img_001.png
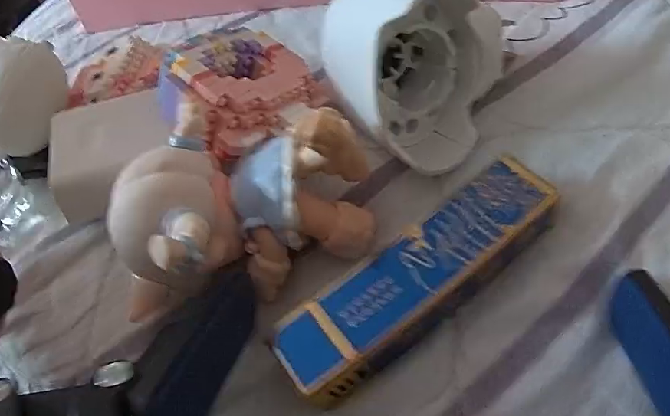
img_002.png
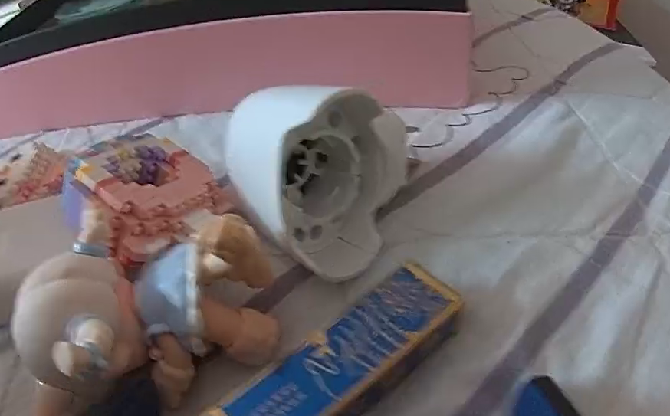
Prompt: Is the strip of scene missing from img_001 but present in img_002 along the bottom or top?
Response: Top.

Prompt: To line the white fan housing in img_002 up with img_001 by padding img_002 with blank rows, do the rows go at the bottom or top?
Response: Bottom.

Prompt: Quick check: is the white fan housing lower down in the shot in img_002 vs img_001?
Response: Yes.

